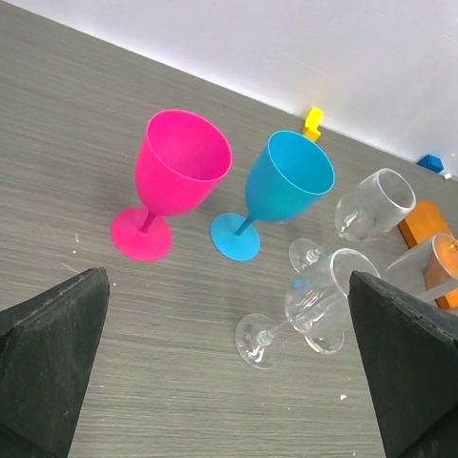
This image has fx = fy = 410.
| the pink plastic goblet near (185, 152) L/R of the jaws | Left |
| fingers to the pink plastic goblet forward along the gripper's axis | 26cm |
